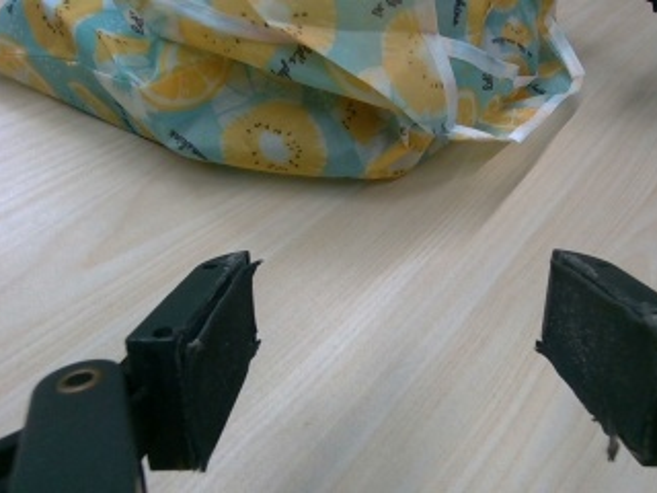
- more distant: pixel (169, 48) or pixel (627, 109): pixel (627, 109)
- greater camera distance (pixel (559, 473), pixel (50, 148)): pixel (50, 148)
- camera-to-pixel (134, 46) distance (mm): 203
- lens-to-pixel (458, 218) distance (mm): 217
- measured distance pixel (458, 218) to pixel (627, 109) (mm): 174
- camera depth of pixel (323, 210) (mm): 217
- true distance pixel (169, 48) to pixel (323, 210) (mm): 95
